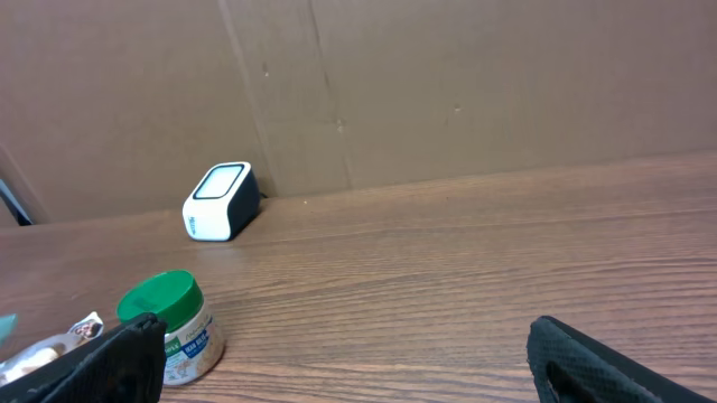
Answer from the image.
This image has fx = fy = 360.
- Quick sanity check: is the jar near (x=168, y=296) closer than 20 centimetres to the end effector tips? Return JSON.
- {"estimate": false}
